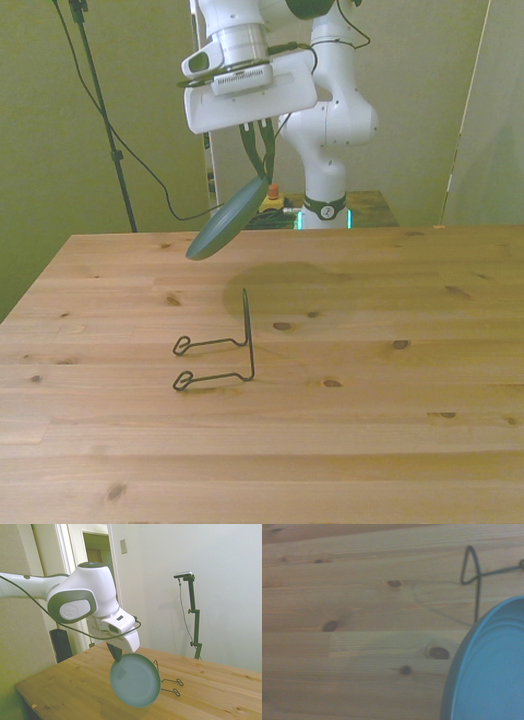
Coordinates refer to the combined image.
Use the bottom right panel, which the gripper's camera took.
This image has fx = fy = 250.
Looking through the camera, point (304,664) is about 41.7 centimeters away.
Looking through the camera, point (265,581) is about 48.3 centimeters away.
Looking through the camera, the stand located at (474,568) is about 41.9 centimeters away.
